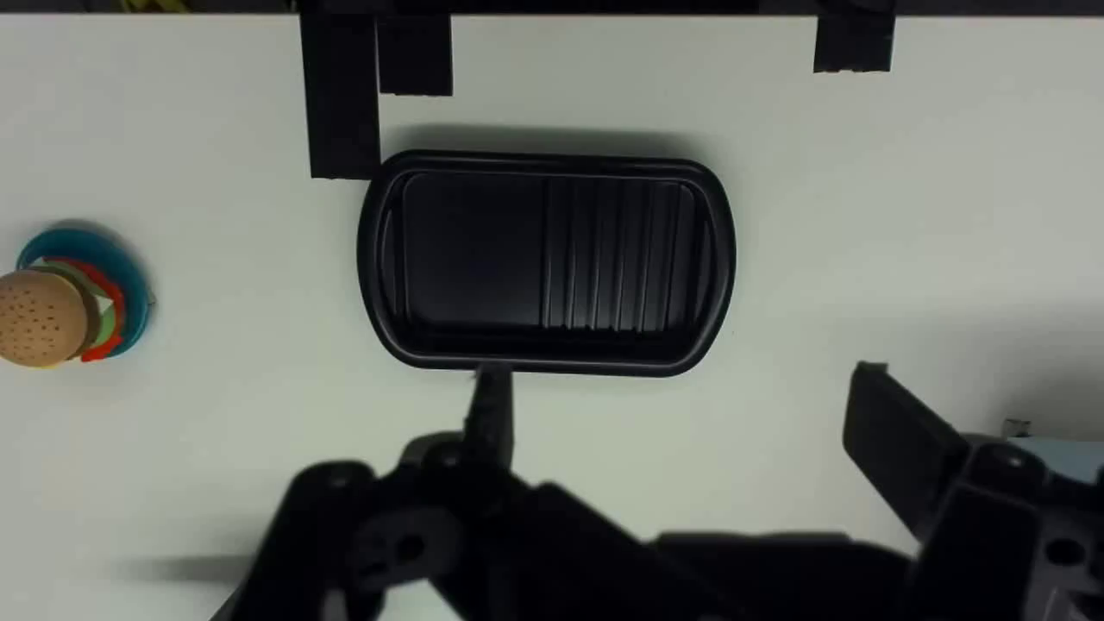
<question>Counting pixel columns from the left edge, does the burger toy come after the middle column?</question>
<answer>no</answer>
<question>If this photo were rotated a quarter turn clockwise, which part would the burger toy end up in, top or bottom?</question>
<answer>top</answer>
